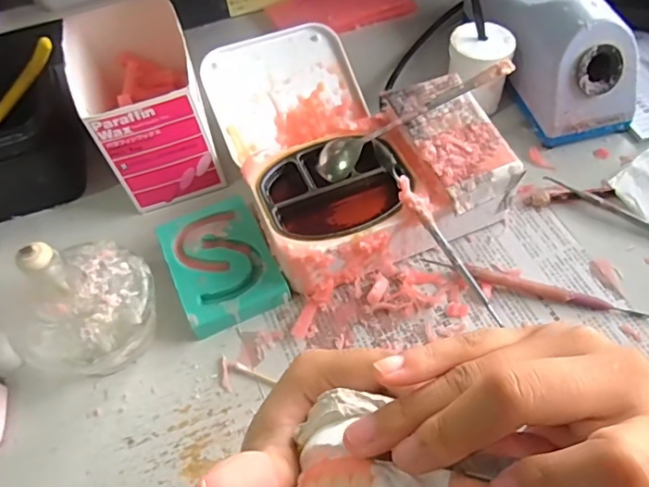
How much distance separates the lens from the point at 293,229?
397 mm

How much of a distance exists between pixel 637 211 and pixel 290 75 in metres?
0.316

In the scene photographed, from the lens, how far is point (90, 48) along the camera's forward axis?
516 millimetres

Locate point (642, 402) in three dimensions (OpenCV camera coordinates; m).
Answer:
(0.097, 0.048, 0.151)

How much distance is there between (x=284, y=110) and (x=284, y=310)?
0.179 metres

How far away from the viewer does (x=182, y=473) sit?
0.336 metres

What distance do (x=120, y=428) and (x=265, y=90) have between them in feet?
0.960

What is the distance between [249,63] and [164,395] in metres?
0.285

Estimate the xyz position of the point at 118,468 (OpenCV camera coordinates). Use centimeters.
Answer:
(-13.2, 14.5, 34.1)

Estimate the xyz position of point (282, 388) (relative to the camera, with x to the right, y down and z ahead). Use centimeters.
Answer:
(-1.8, 6.2, 22.2)

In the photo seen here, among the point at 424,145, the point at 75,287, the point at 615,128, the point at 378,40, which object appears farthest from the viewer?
the point at 378,40

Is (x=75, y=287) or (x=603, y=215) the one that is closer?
(x=75, y=287)

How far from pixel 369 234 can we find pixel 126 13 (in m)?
0.344

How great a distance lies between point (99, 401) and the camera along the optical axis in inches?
14.60

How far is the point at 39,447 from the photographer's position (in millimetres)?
353

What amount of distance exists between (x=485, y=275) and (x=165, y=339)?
24.3 cm

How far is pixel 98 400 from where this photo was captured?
0.371 metres

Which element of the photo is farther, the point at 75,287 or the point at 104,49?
the point at 104,49

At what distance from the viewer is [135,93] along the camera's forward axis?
531 millimetres

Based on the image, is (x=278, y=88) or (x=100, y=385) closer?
(x=100, y=385)

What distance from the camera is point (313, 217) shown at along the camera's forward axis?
402 mm

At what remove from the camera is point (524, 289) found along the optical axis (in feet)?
1.266

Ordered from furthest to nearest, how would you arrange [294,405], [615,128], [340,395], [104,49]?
[104,49]
[615,128]
[294,405]
[340,395]
